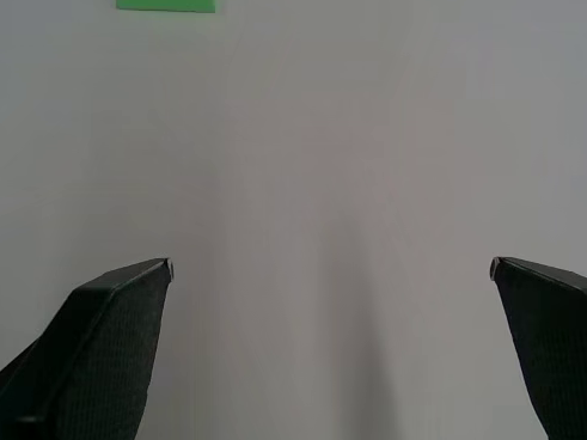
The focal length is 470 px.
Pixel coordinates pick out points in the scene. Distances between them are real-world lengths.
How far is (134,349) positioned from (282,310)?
0.278ft

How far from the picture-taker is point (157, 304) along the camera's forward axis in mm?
93

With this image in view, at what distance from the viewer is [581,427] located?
69mm

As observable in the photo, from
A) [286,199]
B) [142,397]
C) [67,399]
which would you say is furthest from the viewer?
[286,199]

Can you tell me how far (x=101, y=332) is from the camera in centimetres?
6.6

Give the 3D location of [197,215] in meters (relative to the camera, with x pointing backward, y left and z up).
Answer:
(-0.179, 0.036, 0.002)

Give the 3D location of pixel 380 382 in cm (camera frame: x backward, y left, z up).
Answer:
(-14.7, -2.8, -5.1)

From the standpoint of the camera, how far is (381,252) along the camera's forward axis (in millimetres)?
173

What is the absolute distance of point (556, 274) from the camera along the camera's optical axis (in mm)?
85

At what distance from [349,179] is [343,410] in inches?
3.52

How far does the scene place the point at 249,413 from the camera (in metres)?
0.139

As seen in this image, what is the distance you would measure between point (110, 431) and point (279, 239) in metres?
0.112

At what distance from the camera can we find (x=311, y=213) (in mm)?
182

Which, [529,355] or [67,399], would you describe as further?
[529,355]

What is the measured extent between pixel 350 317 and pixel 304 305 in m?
0.016

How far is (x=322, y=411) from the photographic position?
0.142 meters

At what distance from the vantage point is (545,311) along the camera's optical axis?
81 mm

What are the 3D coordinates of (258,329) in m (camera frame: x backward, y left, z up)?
(-0.155, 0.011, -0.036)

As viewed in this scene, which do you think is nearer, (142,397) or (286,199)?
(142,397)

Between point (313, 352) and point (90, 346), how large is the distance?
3.87 inches

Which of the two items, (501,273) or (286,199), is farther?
(286,199)

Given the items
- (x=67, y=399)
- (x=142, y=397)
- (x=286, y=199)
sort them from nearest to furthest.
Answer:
(x=67, y=399)
(x=142, y=397)
(x=286, y=199)
